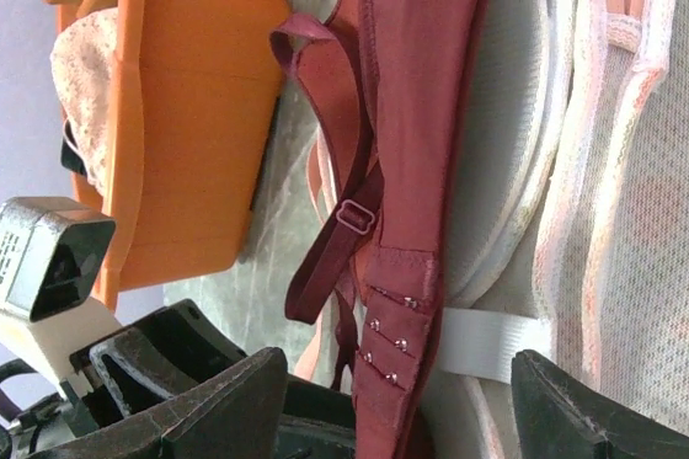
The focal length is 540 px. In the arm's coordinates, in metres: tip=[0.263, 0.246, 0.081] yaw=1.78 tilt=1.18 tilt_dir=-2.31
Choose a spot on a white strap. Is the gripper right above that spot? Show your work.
White strap: at (484, 335)
Where the gripper would land: (560, 343)
Offset right in the image ≈ -0.010 m
Offset up in the image ≈ 0.003 m
Image right, in the arm's axes = (cos(yaw), sin(yaw)) = (cos(1.78), sin(1.78)) = (-0.208, 0.978)
Image up, in the arm's axes = (-sin(yaw), cos(yaw)) = (-0.978, -0.208)
Move = offset right × image right + offset up × image up = -0.010 × (-0.208, 0.978) + 0.003 × (-0.978, -0.208) = (-0.001, -0.010) m
Goal = tip + move = (0.263, 0.246) + (-0.001, -0.010) = (0.262, 0.236) m
Distance to move = √((-0.001)² + (-0.010)²) = 0.010 m
Lined up (within 0.02 m)? 0.010 < 0.02, so yes
